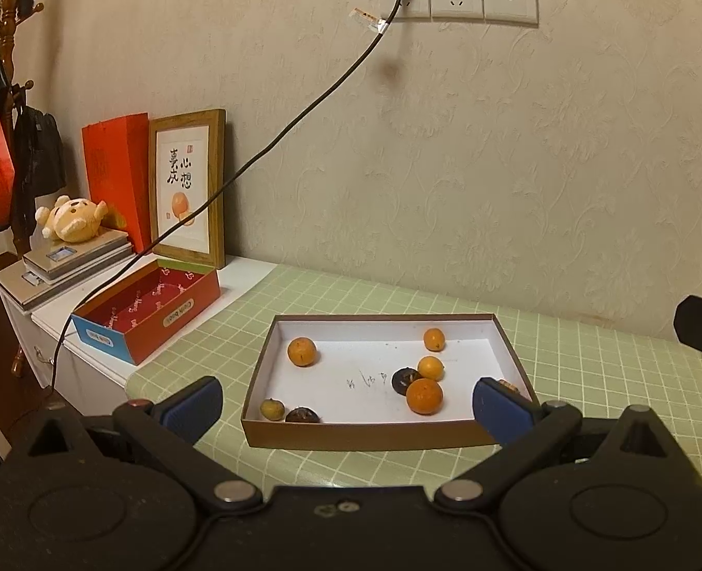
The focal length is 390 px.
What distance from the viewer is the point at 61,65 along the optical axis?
91.6 centimetres

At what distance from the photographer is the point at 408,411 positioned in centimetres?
44.2

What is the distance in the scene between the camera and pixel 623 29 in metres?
0.38

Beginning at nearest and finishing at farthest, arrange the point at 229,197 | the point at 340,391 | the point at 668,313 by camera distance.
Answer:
the point at 340,391
the point at 668,313
the point at 229,197

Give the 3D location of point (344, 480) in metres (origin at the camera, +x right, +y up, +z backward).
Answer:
(-0.007, -0.197, -0.357)

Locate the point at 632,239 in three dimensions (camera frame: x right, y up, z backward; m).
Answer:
(0.473, 0.078, -0.519)

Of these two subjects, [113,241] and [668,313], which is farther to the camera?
[113,241]

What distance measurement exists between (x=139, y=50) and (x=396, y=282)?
88.9cm

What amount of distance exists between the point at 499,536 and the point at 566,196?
24.59 inches

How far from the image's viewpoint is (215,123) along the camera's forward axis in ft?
2.33

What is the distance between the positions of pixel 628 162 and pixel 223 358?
700mm

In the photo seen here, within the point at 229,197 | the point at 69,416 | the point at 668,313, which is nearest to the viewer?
the point at 69,416

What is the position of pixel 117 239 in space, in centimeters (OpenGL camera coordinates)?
(-59.8, 11.8, -85.5)

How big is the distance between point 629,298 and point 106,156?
1.22 meters

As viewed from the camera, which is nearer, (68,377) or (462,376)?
(462,376)

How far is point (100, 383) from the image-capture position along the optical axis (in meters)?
0.54

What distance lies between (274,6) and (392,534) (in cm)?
80.8

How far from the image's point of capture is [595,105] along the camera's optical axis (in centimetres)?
46.3

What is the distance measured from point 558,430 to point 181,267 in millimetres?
757

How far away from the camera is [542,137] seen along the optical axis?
52.5 cm

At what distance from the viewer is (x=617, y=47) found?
401mm

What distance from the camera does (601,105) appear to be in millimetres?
458

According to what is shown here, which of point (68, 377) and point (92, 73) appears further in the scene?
point (92, 73)
